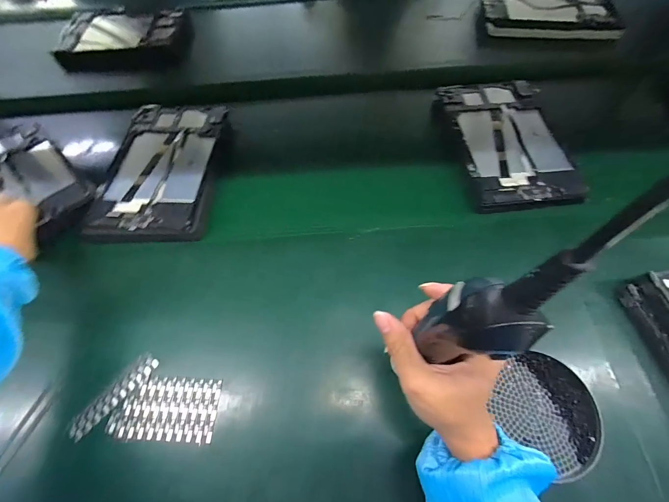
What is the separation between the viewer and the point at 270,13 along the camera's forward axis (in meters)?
0.807

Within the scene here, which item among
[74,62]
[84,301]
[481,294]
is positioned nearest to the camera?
[481,294]

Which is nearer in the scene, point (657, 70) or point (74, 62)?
point (657, 70)

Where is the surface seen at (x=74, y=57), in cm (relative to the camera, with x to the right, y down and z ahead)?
(-50.3, -37.5, 62.8)

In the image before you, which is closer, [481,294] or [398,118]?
[481,294]

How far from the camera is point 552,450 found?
307 millimetres

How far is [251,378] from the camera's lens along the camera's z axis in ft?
1.531

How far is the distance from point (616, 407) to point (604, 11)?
0.662 metres

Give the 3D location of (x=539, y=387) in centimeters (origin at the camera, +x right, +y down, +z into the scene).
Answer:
(20.9, 13.9, 33.1)

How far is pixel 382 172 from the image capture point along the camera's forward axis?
1.664ft

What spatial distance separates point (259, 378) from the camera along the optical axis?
468 millimetres

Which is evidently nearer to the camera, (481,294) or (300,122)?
(481,294)

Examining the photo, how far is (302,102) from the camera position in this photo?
628mm

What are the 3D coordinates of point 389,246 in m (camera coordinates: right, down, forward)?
(0.079, -0.006, 0.470)

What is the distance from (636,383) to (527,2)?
0.718 m

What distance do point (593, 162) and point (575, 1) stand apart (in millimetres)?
350

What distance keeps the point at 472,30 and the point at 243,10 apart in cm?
53.8

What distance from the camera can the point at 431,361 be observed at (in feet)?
0.752

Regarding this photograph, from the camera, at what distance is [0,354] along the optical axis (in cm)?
29.6

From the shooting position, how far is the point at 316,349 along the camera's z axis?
479 millimetres

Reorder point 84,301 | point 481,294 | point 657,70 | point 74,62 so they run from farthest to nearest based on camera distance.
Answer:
1. point 74,62
2. point 657,70
3. point 84,301
4. point 481,294

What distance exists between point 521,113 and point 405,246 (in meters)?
0.287

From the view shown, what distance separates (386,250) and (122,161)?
413mm
